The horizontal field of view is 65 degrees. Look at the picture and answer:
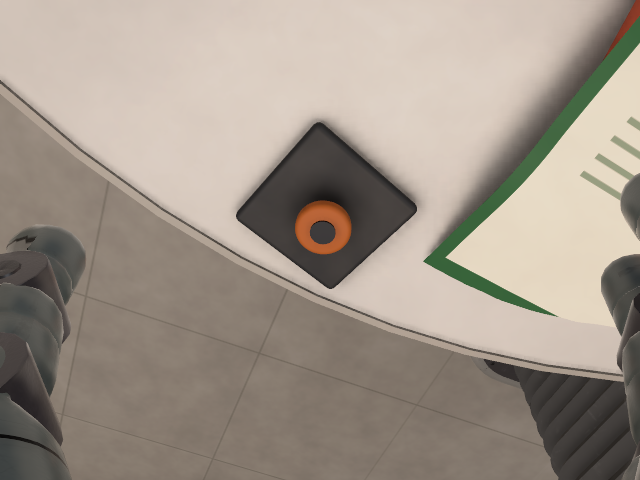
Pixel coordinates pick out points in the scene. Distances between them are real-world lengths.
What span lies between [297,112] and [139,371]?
1.355 meters

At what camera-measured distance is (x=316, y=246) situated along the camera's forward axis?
14.18 inches

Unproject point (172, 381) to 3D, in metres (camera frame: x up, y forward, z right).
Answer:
(-0.426, 1.520, -0.444)

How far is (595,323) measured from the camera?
42.6 centimetres

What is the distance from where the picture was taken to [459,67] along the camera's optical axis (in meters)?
0.332

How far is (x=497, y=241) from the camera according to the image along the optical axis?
0.381 meters

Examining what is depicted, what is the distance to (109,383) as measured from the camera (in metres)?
1.536

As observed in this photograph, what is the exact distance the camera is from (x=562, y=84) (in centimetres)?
33.4

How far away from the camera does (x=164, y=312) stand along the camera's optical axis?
139.4 centimetres

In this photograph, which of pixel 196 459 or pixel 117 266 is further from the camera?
pixel 196 459

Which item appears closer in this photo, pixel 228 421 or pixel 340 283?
pixel 340 283

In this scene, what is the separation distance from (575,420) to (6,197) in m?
1.312

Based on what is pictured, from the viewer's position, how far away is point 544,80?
13.13 inches

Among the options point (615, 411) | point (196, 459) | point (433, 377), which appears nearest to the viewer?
point (615, 411)

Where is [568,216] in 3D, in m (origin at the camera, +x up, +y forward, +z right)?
(0.017, 0.358, 0.176)

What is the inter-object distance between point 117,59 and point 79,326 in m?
1.276

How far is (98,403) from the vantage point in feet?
5.187

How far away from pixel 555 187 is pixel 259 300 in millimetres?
1083

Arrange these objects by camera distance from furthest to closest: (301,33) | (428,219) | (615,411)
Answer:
(615,411) → (428,219) → (301,33)

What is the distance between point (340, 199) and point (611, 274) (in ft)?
0.834

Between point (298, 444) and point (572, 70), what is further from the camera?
point (298, 444)

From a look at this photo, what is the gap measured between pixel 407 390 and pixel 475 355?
1096mm

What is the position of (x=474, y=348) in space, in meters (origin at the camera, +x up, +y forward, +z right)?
(-0.097, 0.452, 0.138)
